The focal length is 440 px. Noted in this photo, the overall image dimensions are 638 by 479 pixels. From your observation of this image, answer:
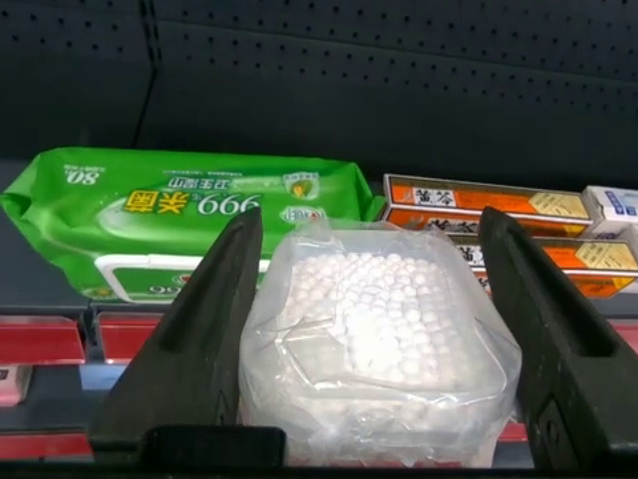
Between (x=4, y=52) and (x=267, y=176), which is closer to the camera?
(x=267, y=176)

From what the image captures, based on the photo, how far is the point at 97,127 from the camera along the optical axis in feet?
1.37

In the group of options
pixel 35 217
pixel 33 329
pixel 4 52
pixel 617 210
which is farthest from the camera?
pixel 4 52

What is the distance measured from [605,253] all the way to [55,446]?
75.2cm

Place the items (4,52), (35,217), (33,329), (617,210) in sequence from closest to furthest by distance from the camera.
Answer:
(35,217) → (33,329) → (617,210) → (4,52)

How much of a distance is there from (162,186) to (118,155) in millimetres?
37

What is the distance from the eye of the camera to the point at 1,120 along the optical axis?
0.40 metres

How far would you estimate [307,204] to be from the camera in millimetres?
264

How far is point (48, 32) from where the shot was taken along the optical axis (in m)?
0.44

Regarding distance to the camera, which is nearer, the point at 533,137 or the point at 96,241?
the point at 96,241

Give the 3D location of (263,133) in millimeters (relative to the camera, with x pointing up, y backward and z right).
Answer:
(109, -445, -57)

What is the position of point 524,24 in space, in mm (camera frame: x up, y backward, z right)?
(236, -459, 225)

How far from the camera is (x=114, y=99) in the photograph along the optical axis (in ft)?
1.45

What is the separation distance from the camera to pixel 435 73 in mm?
502

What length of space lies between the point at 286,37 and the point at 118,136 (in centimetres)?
20.0

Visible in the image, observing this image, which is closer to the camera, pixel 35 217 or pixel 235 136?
pixel 35 217

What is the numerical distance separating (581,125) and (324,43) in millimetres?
345

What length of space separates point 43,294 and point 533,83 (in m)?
0.56

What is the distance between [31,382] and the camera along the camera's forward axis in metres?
0.66

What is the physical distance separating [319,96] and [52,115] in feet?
0.89

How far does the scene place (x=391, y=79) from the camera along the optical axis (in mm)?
505

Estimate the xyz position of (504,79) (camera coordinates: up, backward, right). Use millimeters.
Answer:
(194, -511, 225)

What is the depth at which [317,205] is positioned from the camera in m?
0.26
